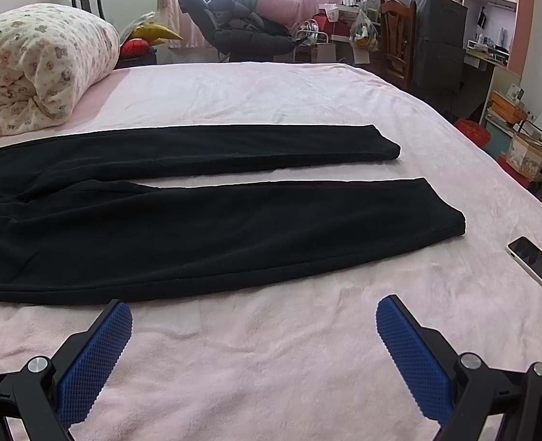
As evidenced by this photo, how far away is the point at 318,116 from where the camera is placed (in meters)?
0.711

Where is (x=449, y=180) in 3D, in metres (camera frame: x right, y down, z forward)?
(0.360, -0.078, 0.517)

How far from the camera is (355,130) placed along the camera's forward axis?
616 mm

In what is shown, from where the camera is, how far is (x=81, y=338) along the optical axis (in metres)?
0.074

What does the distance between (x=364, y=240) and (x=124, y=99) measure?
0.801 meters

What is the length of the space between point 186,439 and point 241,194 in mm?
315

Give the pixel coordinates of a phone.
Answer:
(540, 269)

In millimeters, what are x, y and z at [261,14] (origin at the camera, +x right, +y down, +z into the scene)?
(-39, -1235, 1474)

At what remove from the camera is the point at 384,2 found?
1560mm

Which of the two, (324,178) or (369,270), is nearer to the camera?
(369,270)

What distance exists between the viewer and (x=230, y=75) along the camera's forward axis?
99.1cm

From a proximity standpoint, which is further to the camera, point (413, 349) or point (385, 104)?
point (385, 104)

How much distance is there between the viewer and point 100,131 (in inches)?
22.20

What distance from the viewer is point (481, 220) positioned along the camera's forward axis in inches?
16.82

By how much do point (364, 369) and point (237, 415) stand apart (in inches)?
4.64

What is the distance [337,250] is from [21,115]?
0.867 meters

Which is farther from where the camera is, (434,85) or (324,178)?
(434,85)

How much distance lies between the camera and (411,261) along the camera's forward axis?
1.128ft
